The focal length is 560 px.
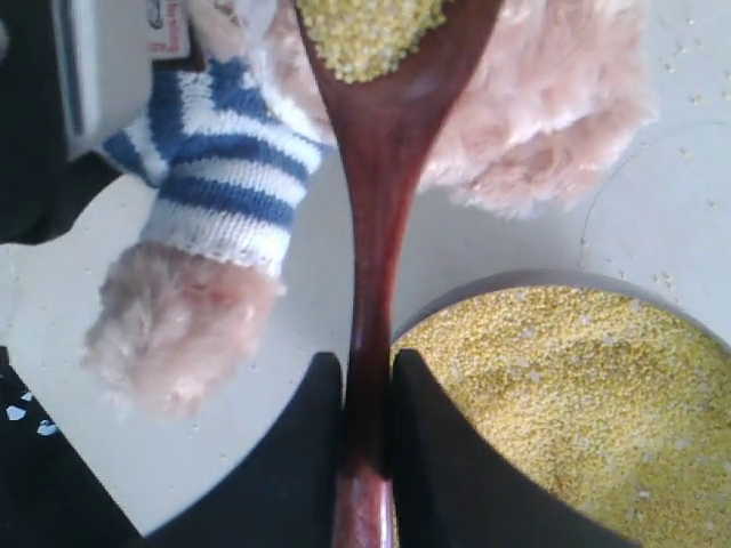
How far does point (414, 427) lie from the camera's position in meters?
0.087

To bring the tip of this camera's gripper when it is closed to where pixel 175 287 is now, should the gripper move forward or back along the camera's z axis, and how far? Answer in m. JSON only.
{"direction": "forward", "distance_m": 0.030}

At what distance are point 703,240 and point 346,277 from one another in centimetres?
15.2

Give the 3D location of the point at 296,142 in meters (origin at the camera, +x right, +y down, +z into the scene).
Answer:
(-0.020, -0.033, 0.169)

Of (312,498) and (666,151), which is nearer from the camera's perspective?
(312,498)

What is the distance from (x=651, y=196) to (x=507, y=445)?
4.58 inches

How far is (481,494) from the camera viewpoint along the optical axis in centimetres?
7.0

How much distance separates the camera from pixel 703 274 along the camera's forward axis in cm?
23.2

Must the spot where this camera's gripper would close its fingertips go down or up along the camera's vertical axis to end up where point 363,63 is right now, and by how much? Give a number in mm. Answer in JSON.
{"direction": "up", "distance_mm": 64}

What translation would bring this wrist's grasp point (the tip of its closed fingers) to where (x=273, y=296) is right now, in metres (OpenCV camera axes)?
(-0.026, -0.019, 0.044)

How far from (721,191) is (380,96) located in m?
0.190

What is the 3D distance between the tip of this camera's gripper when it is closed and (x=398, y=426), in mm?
30

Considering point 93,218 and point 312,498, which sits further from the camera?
point 93,218

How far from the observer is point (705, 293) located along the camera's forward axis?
0.233 metres

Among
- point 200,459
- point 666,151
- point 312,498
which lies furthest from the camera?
point 200,459

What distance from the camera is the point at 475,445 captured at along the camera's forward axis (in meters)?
0.083

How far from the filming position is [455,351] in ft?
0.699

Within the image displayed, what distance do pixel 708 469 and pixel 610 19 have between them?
0.509ft

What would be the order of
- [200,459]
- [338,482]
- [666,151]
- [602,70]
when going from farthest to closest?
[200,459], [666,151], [602,70], [338,482]

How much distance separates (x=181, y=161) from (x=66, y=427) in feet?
0.852

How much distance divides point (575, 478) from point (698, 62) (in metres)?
0.168

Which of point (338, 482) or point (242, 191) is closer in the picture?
point (338, 482)

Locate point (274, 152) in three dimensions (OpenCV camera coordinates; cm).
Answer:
(-2.6, -2.9, 16.5)

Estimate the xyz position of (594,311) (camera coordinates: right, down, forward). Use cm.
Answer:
(8.1, 2.1, 20.0)

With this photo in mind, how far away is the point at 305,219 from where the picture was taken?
0.273 m

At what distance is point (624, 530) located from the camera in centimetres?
21.3

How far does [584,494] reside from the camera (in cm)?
21.6
